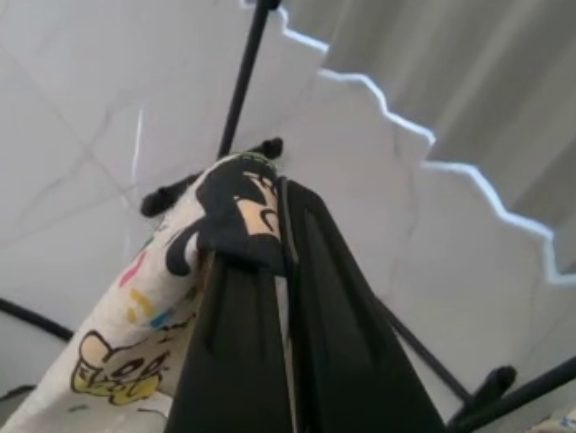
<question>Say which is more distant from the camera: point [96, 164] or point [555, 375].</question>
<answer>My answer is point [96, 164].</answer>
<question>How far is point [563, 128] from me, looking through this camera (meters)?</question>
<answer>Depth: 1.30 m.</answer>
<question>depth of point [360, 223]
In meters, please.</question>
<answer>Close to 1.32 m.</answer>
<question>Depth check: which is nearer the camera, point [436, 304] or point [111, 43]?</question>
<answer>That's point [436, 304].</answer>
